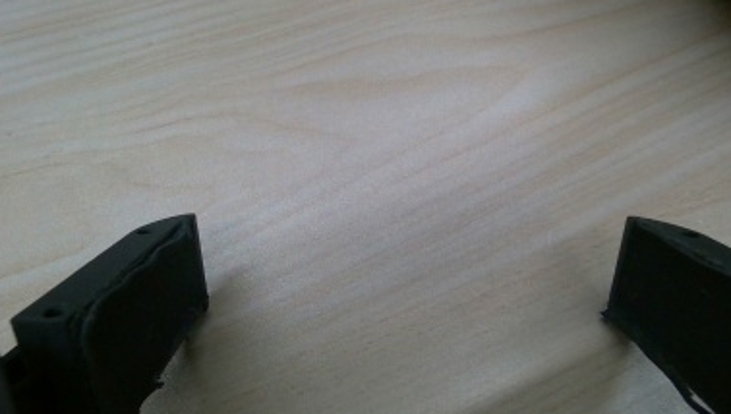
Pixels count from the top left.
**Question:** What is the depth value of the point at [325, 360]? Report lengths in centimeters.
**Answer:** It's 9.2 centimeters away.

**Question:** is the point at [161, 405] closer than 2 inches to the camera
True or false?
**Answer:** False

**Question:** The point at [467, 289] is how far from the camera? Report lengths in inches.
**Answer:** Around 3.9 inches.

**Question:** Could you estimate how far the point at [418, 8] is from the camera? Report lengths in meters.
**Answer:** About 0.140 meters from the camera.

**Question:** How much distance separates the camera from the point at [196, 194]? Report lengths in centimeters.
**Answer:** Estimated at 11.1 centimeters.

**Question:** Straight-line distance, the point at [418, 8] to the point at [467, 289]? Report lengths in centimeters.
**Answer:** They're about 9.5 centimeters apart.

